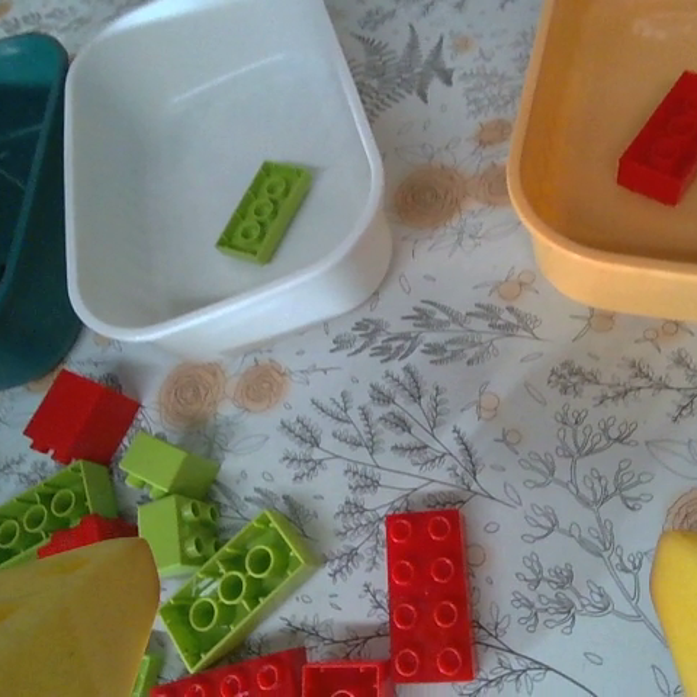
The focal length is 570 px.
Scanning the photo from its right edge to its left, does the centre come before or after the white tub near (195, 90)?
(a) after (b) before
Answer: b
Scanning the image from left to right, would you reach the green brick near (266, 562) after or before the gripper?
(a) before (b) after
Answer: a
